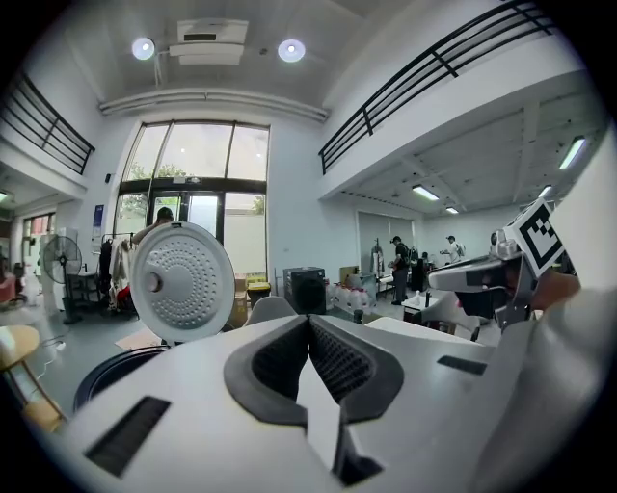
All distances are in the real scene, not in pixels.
Query: From the spot at pixel (321, 225), how far is the spot at pixel (232, 251)? No need to be exact.
Result: Approx. 2.5 m.
Query: Depth to the spot at pixel (232, 251), please. No need to be exact.
Result: Approx. 3.5 m.
Query: Give the 3D distance separating the spot at pixel (335, 189) and the spot at pixel (356, 296). No need to be exact.
Result: Approx. 2.6 m.
Query: How far is the spot at pixel (404, 327) from the spot at pixel (331, 236)? No need to be exact.
Result: Approx. 3.7 m.
Query: Tell me which of the spot at pixel (181, 197) and the spot at pixel (404, 327) is more distant from the lens.
Result: The spot at pixel (181, 197).
Query: How far is the spot at pixel (331, 236) from where the picture was taken? No need to be exact.
Result: Approx. 4.3 m.
